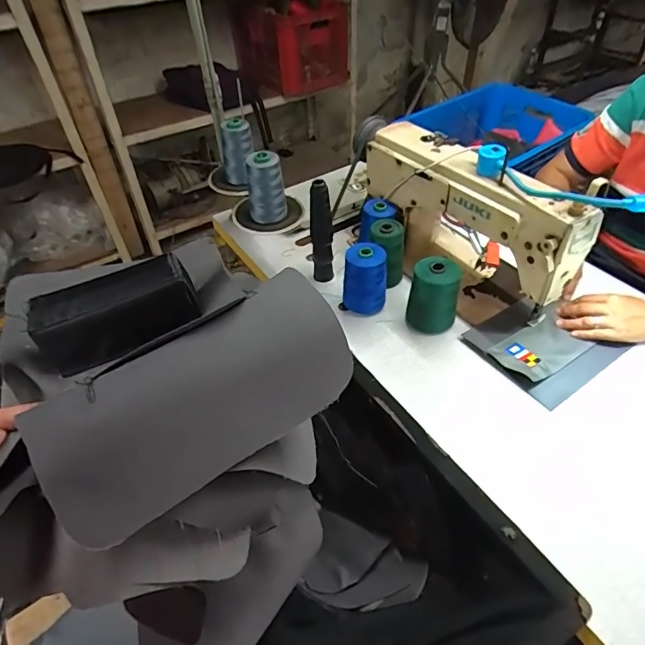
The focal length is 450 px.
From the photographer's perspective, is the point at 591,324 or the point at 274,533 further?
the point at 591,324

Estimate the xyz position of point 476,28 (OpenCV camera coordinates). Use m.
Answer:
(0.805, -1.542, 2.369)

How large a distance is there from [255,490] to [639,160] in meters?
0.94

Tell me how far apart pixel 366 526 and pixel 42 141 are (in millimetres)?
1856

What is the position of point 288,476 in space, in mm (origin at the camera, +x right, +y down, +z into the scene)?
(-27, 120, 353)

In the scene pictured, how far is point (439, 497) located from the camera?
67.3 cm

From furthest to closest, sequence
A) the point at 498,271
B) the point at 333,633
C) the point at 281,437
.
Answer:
the point at 498,271 > the point at 333,633 > the point at 281,437

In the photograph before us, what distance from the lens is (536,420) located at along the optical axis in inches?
25.17

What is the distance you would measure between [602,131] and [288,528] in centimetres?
93.5

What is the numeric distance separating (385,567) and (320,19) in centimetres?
229.1

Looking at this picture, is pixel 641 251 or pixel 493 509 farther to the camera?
pixel 641 251

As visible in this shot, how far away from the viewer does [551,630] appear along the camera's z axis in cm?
46.3

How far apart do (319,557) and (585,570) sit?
0.37 meters

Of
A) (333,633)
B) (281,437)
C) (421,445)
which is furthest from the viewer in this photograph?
(421,445)

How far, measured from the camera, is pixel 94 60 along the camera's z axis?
1.76 metres

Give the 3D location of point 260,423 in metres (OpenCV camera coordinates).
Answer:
(-0.046, 0.074, 0.332)

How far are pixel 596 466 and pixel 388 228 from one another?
0.47 metres

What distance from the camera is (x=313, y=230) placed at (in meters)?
0.81

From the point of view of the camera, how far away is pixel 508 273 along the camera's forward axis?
865 mm

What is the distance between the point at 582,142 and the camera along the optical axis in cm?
92.6

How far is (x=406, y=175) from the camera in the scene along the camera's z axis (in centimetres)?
79.8

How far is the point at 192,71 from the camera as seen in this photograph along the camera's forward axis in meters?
1.86

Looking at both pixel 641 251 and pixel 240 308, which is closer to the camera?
pixel 240 308
